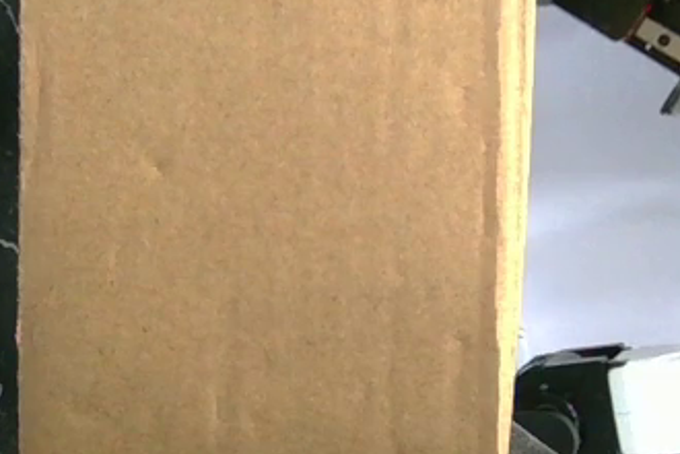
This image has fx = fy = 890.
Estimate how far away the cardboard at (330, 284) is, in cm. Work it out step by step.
True size ≈ 5.6 cm
Edges: (23, 282), (517, 286)
Size in the image = √((517 - 23)² + (286 - 282)²) = 494 px
Distance from the camera = focal length · true size / size in the image = 890 · 5.6 / 494 = 10.1 cm
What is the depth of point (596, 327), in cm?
83.0
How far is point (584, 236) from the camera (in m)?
0.784
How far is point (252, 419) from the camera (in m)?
0.101
